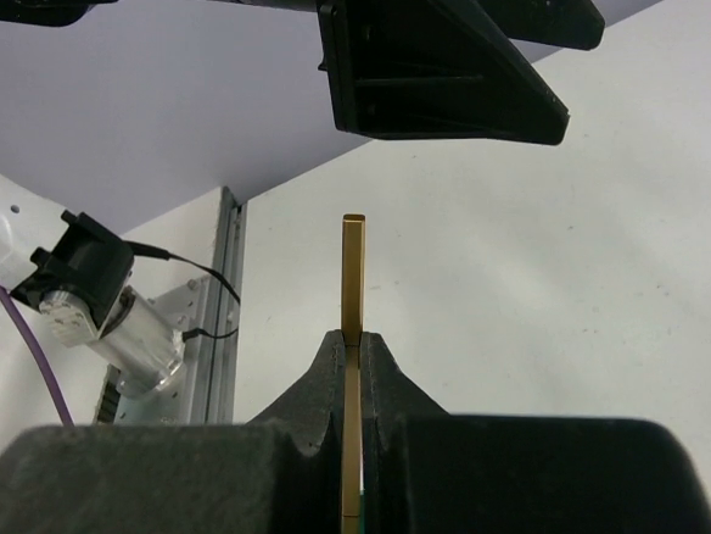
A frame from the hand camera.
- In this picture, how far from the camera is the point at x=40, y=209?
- Around 37.7 centimetres.
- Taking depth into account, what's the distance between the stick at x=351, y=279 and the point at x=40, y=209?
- Roughly 34.8 centimetres.
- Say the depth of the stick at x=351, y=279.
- The depth is 13.8 centimetres.
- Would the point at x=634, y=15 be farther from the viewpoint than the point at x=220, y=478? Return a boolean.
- True
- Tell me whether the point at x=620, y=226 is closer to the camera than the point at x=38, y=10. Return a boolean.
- False
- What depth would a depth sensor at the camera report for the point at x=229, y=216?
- It's roughly 66.9 centimetres from the lens.
